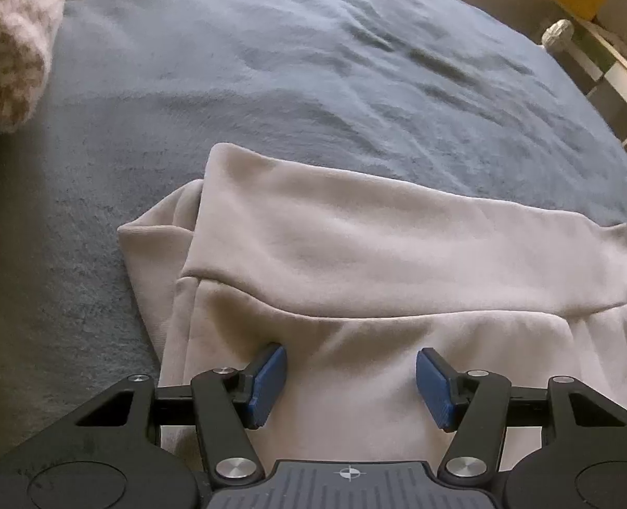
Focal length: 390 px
Estimate how far from the lens pixel column 571, row 306 is. I need it in m. Digits only.
=> 0.214
Estimate how far from the lens pixel column 88, row 122 is. I need it in m. Digits only.
=> 0.213
Estimate how far from the lens pixel column 341, row 255 is. I need it in m. Digits only.
=> 0.183
Estimate how far from the lens pixel column 112, row 24 is. I need it in m. Digits only.
=> 0.278
Estimate how far from the lens pixel column 266, row 508 is. I need it in m. Digits only.
=> 0.052
Estimate how far from the lens pixel column 224, row 34 is. I need it in m. Digits only.
=> 0.315
please estimate depth for pixel column 188, row 45
I need it in m. Digits only.
=> 0.288
how far away is pixel column 571, row 306 from pixel column 112, row 24
I need it in m. Digits only.
=> 0.440
